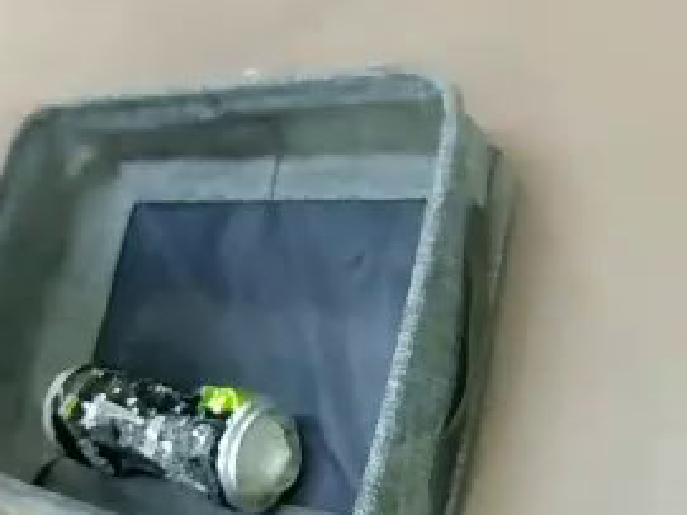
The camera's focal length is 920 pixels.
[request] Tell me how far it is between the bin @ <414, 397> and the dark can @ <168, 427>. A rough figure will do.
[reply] about 14 centimeters
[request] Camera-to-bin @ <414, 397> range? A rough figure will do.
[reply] about 36 centimeters
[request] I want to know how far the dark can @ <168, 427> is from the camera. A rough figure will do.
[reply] about 43 centimeters
